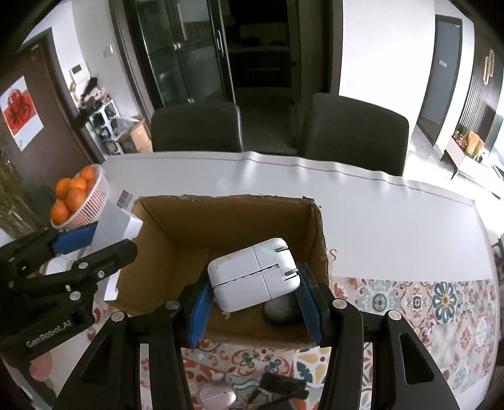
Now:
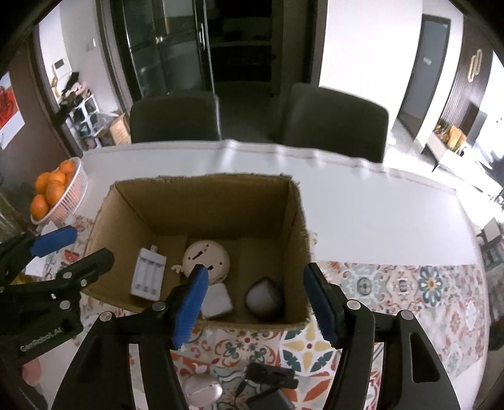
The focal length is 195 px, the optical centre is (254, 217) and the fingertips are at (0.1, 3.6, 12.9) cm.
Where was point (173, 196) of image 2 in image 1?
[197, 214]
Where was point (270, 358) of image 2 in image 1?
[284, 369]
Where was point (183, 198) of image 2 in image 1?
[207, 216]
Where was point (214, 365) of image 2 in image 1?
[230, 373]
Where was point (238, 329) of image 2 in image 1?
[256, 341]
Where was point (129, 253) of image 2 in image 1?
[153, 266]
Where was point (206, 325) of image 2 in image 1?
[225, 337]
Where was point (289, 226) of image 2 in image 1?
[309, 246]
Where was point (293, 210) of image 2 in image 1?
[314, 232]
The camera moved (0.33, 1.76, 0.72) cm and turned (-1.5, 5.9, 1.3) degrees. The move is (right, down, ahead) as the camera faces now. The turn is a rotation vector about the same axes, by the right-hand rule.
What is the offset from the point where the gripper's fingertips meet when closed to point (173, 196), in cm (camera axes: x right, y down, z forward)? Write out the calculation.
In image 1: (197, 214)
Lens distortion: too large to triangulate
Estimated depth ≈ 22.7 cm
Right of the camera ≈ -10.1 cm
Down from the camera ≈ -2.5 cm
Offset = (right, down, depth) − fingertips = (-10.1, -2.5, 22.7) − (0.1, 3.6, 12.9) = (-10.2, -6.1, 9.8) cm
Is that point where the fingertips would close? no
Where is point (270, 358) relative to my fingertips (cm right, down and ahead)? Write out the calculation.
In image 1: (284, 369)
Lens distortion: too large to triangulate
Estimated depth ≈ 22.2 cm
Right of the camera ≈ 2.2 cm
Down from the camera ≈ 20.1 cm
Offset = (right, down, depth) − fingertips = (2.2, 20.1, 22.2) − (0.1, 3.6, 12.9) = (2.1, 16.5, 9.3) cm
Is that point where the fingertips would close? no
